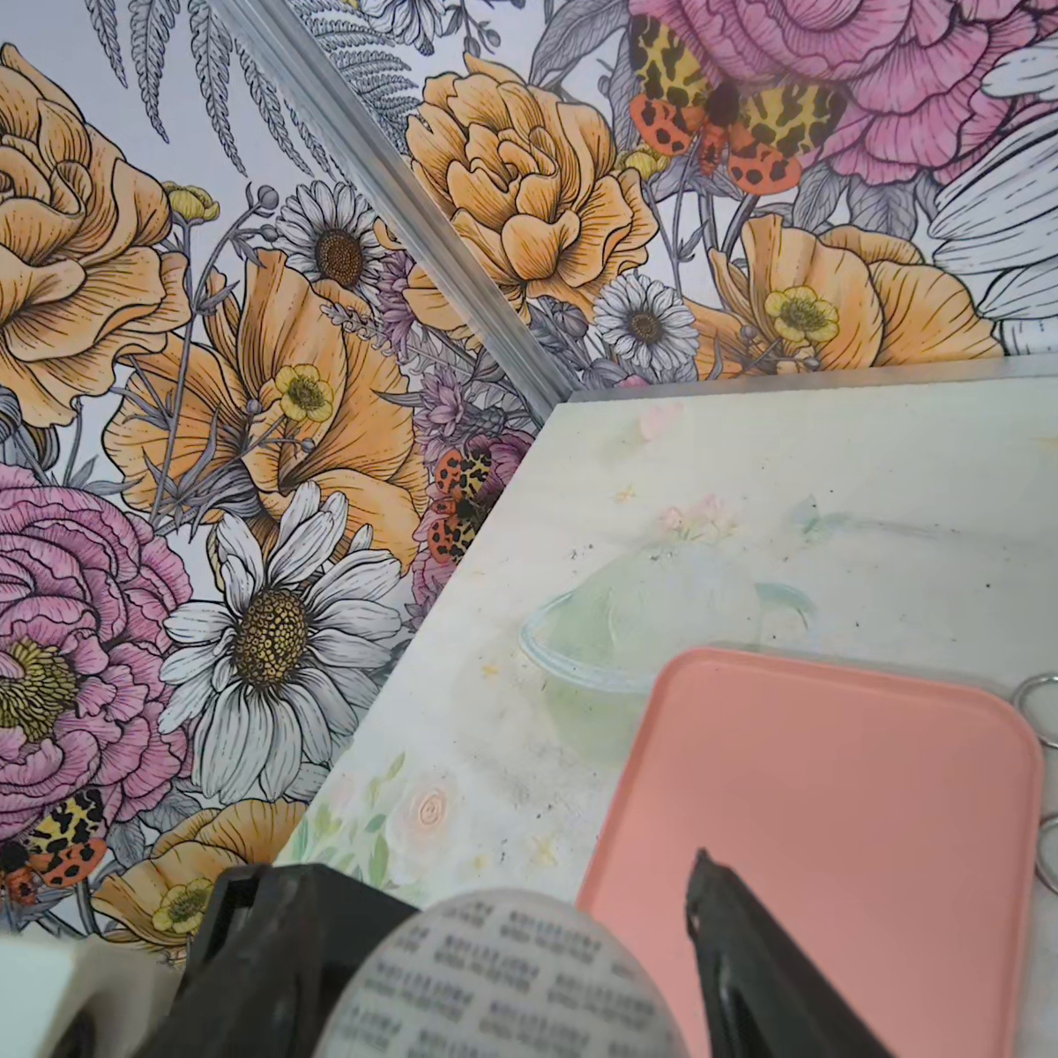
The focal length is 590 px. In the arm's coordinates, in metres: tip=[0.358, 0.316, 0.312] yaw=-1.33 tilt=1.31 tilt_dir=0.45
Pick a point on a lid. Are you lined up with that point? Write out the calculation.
Lid: pixel (501, 991)
Where the gripper would land if it went straight down: (512, 891)
Offset right in the image ≈ 0.002 m
Offset up in the image ≈ -0.013 m
Image right, in the arm's axes = (cos(yaw), sin(yaw)) = (cos(-1.33), sin(-1.33)) = (0.238, -0.971)
Image up, in the arm's axes = (-sin(yaw), cos(yaw)) = (0.971, 0.238)
Move = offset right × image right + offset up × image up = 0.002 × (0.238, -0.971) + (-0.013) × (0.971, 0.238) = (-0.012, -0.005) m
Target = tip + move = (0.358, 0.316) + (-0.012, -0.005) = (0.346, 0.311) m
Distance to move = √((-0.012)² + (-0.005)²) = 0.013 m
Lined up (within 0.02 m)? 0.013 < 0.02, so yes
